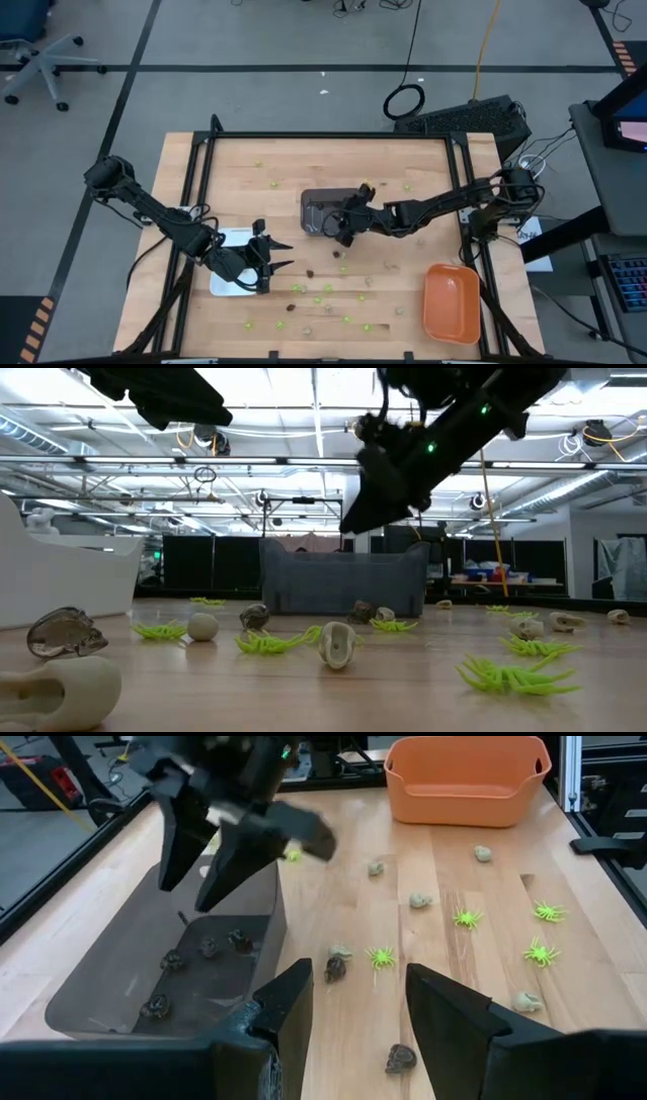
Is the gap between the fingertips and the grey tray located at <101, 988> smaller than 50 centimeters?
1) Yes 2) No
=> 1)
